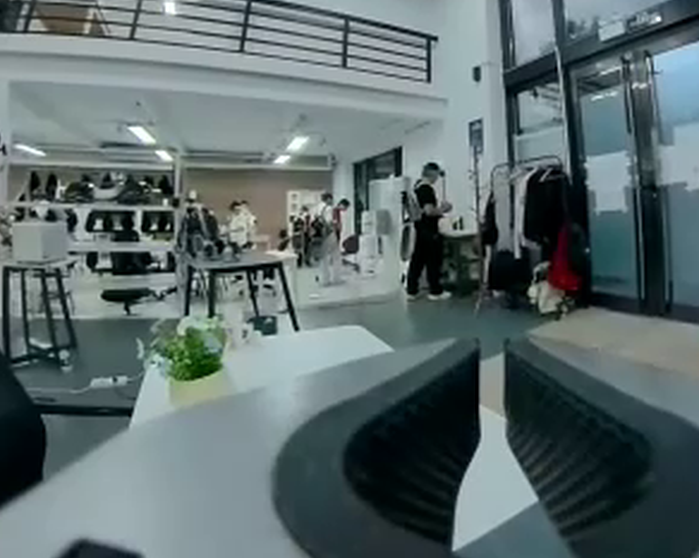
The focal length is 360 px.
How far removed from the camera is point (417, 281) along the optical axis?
4560mm

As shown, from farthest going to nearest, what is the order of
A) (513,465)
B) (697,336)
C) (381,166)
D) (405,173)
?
(381,166), (405,173), (697,336), (513,465)

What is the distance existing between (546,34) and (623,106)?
4.613 feet

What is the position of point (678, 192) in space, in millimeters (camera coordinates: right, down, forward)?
(2638, -537, 2083)

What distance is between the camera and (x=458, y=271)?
429.7 cm

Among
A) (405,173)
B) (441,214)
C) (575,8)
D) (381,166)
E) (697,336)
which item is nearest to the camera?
(697,336)

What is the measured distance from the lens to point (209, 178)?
7.467m

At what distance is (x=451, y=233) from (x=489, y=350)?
76.49 inches

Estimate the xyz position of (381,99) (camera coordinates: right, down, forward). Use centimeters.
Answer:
(32.0, -233.5, 442.1)

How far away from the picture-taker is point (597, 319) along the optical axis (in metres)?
2.804

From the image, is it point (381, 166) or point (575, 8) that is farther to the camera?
point (381, 166)

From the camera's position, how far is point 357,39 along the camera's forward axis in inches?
170.68

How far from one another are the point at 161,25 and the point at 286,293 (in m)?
3.672

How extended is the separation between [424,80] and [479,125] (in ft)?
4.686

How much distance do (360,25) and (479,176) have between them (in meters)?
2.752

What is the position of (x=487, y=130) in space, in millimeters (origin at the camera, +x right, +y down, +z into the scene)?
(1553, -1704, 3753)

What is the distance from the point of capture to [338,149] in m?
6.667

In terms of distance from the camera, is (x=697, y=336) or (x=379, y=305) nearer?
(x=697, y=336)

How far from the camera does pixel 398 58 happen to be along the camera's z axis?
14.805ft

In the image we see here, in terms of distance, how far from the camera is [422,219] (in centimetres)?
427.5

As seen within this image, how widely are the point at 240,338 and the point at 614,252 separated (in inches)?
131.36

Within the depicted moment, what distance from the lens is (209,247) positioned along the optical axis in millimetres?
3034

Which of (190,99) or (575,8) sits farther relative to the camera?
(190,99)
